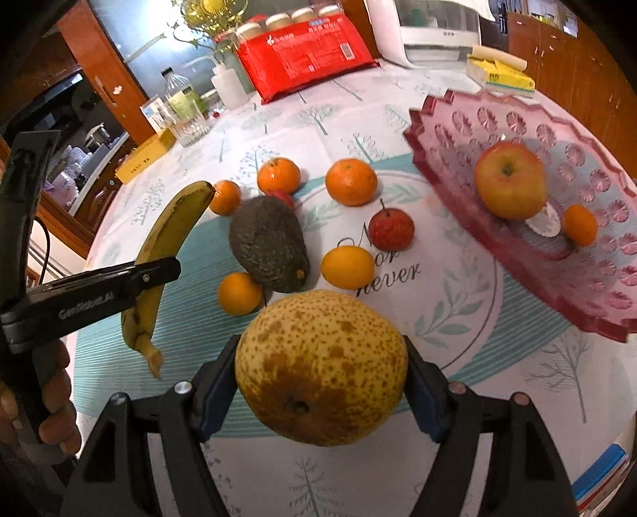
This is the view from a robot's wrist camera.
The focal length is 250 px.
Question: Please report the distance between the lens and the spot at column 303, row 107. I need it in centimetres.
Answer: 36.0 cm.

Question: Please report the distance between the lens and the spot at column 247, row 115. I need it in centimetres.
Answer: 41.3 cm.

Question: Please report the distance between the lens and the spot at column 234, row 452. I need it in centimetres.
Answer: 13.8 cm.

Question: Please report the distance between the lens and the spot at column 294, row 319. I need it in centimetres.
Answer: 8.1 cm.

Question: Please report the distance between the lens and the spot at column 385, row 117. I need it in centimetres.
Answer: 28.4 cm.

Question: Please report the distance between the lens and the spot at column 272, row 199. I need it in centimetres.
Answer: 17.4 cm.

